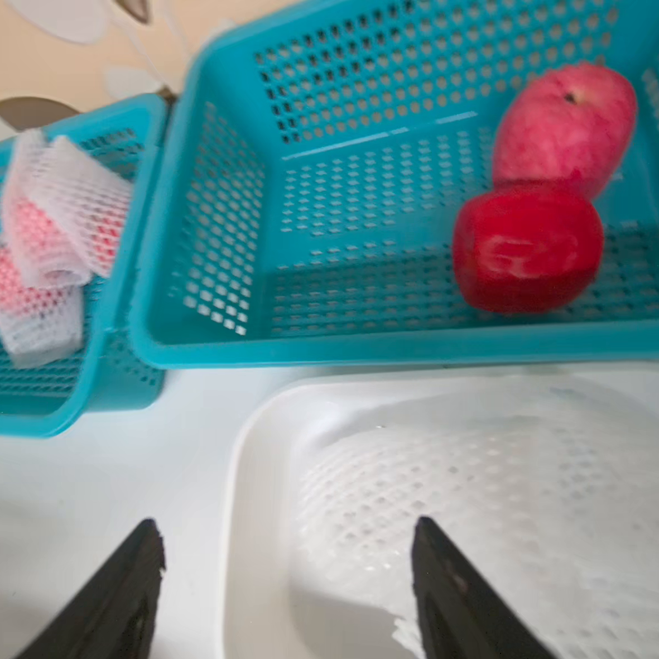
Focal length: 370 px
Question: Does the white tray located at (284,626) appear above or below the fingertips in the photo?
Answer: below

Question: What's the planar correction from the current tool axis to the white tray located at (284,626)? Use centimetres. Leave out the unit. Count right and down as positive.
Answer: (0.2, 16.1)

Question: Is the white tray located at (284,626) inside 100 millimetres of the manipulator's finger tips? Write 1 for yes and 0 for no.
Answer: 0

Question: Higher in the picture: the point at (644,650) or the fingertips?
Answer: the fingertips

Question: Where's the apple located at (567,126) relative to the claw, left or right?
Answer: right

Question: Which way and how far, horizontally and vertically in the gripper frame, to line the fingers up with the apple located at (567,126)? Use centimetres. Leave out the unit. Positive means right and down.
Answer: (15.7, -8.9)

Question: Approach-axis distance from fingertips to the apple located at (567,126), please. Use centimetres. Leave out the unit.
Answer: 17.0

